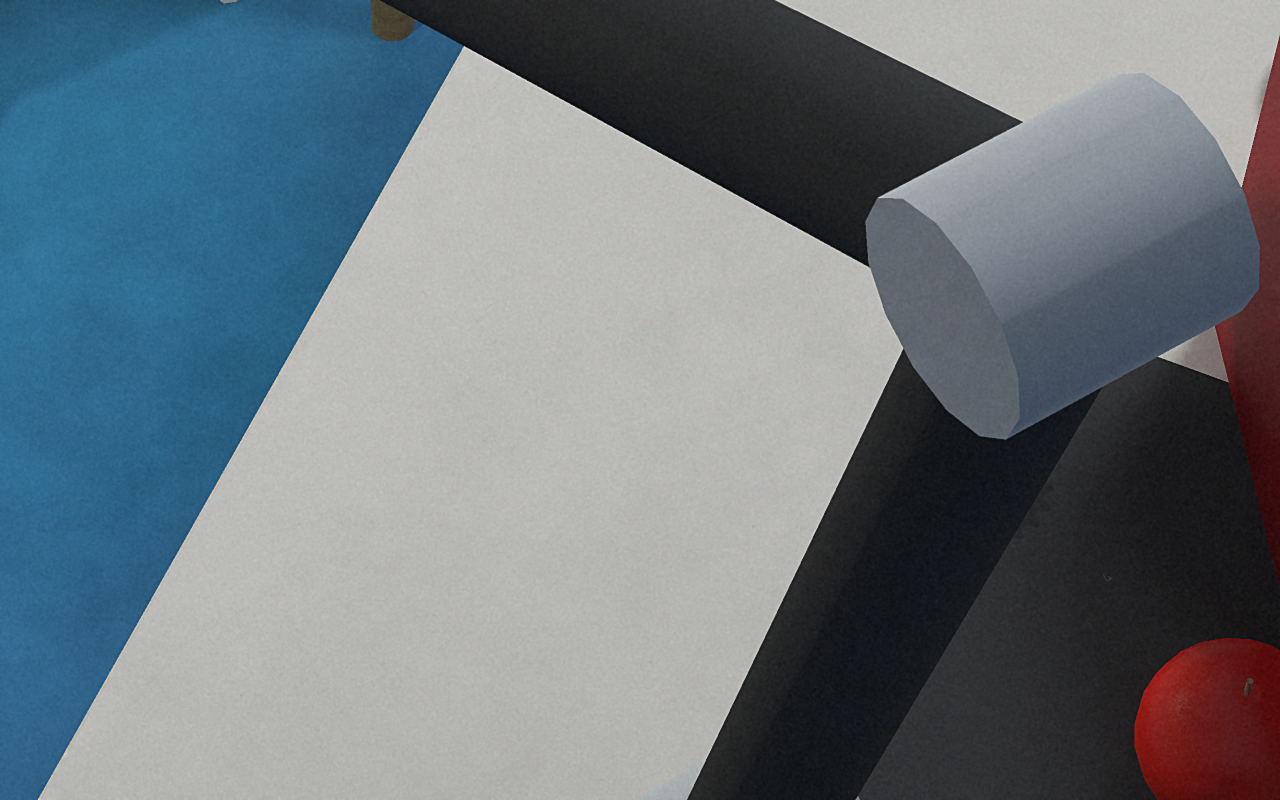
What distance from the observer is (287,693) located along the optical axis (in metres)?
1.815

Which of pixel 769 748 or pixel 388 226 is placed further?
pixel 388 226

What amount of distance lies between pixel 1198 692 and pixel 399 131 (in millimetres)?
1203

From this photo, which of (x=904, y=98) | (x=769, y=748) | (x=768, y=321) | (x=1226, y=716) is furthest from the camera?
(x=768, y=321)

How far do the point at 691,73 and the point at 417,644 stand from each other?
0.633m

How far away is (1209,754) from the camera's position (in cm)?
173.9

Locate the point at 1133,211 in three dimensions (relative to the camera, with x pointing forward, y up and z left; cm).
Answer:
(113.3, 4.8, -12.6)

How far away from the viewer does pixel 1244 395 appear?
6.167ft

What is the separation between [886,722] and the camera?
1.449 metres

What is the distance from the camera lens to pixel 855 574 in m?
1.336

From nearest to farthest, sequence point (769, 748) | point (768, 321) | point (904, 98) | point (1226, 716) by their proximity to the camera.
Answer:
point (904, 98)
point (769, 748)
point (1226, 716)
point (768, 321)

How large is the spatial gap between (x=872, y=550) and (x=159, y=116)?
1.602 m

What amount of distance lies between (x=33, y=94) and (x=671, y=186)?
1000 millimetres

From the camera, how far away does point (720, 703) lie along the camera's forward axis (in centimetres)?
181.8

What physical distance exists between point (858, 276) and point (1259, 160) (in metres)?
0.203

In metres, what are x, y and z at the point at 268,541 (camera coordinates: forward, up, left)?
(1.853, -0.059, 0.155)

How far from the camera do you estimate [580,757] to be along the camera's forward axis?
5.917ft

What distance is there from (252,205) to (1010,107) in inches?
36.81

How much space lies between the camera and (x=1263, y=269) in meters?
1.823

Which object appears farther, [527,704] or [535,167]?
[535,167]

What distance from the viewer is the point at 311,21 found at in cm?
289.8

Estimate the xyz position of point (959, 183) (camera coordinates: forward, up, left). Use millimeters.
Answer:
(1137, 56, -82)
